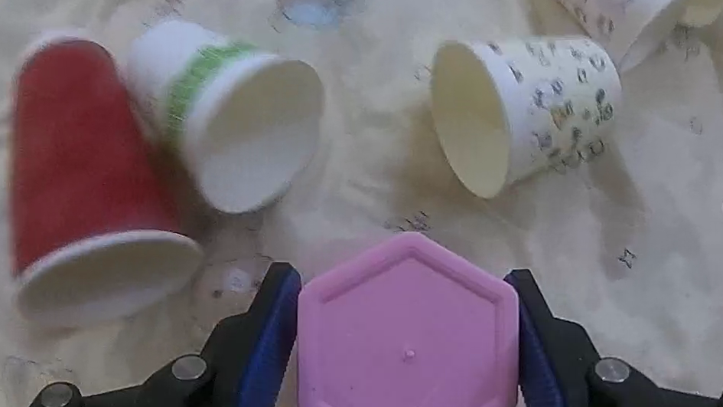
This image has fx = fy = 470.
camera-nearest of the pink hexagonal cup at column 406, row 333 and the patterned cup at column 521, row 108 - The pink hexagonal cup.
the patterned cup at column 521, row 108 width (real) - 2.2 in.
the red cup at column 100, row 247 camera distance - 5.2 in.
